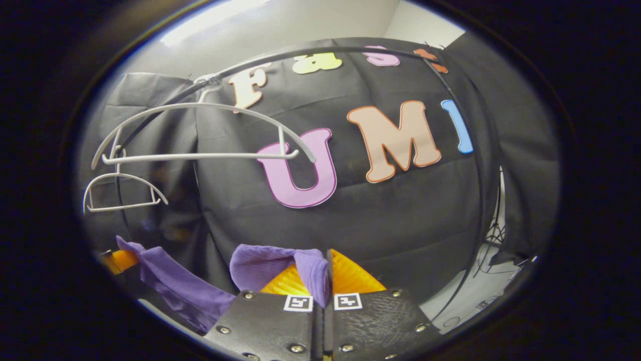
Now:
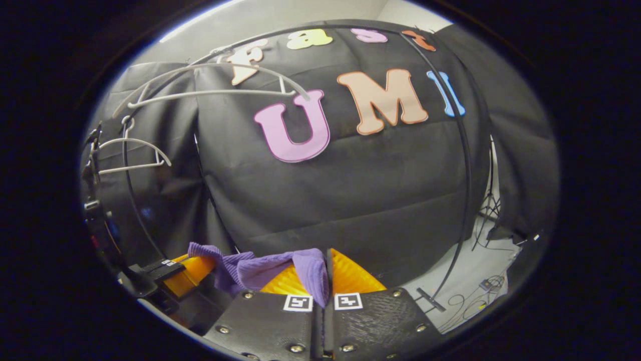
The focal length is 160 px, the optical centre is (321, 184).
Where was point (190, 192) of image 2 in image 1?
[189, 227]
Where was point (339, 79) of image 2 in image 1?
[349, 116]
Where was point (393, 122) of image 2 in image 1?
[405, 167]
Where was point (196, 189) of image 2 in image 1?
[194, 225]
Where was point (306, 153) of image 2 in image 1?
[310, 199]
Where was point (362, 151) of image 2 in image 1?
[370, 198]
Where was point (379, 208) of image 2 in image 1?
[384, 255]
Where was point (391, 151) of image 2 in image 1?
[401, 197]
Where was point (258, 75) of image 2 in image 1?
[261, 104]
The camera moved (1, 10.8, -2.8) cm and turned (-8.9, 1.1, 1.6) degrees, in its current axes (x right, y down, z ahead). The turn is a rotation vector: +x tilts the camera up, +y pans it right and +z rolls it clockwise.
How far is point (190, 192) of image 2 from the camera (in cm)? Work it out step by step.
Match in image 1: (189, 227)
Lens distortion: too large to triangulate
Depth ~ 50.6 cm
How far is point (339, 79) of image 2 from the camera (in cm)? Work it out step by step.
Match in image 1: (349, 116)
Lens distortion: too large to triangulate
Depth ~ 49.9 cm
